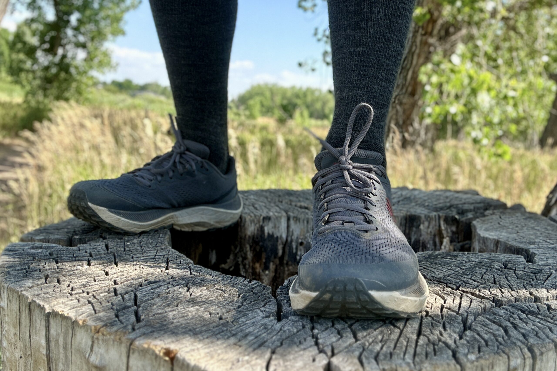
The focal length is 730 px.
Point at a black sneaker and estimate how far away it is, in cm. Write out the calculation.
Location: (356, 242)
Endpoints: (355, 108), (363, 317)
Apparent span = sqrt((363 - 355)^2 + (317 - 108)^2) = 209 px
Actual span ≈ 18.9 cm
Distance = focal length * actual span / apparent span = 730 * 18.9 / 209 = 66.0 cm
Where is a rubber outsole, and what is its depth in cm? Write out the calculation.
Location: (162, 222)
Endpoints: (71, 212), (236, 220)
Apparent span = sqrt((236 - 71)^2 + (220 - 212)^2) = 165 px
Actual span ≈ 19.4 cm
Distance = focal length * actual span / apparent span = 730 * 19.4 / 165 = 85.8 cm
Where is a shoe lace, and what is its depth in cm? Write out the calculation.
Location: (347, 184)
Endpoints: (343, 226), (356, 106)
Apparent span = sqrt((356 - 343)^2 + (226 - 106)^2) = 121 px
Actual span ≈ 11.7 cm
Distance = focal length * actual span / apparent span = 730 * 11.7 / 121 = 70.6 cm
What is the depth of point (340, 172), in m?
0.71
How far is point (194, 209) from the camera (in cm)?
87.5
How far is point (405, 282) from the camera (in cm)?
64.2
